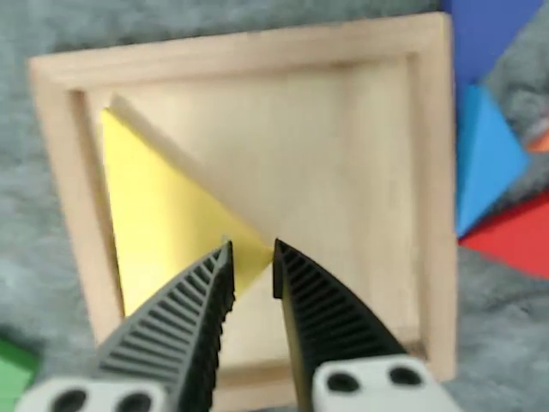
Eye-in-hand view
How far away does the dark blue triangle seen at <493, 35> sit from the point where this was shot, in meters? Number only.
0.111

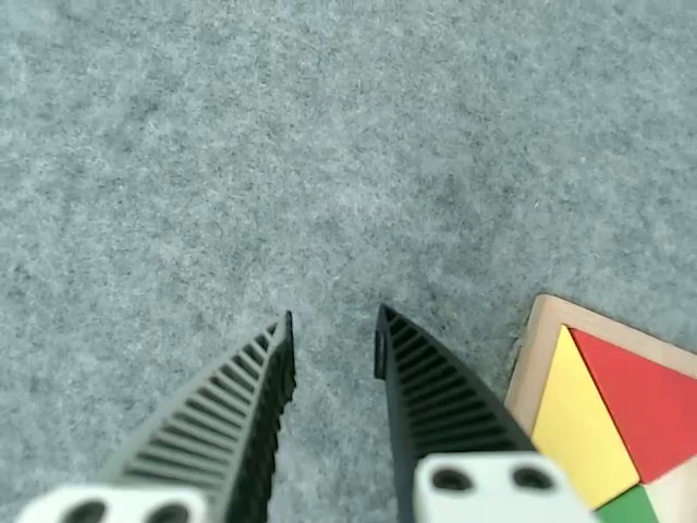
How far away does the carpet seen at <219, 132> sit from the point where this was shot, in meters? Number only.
0.202

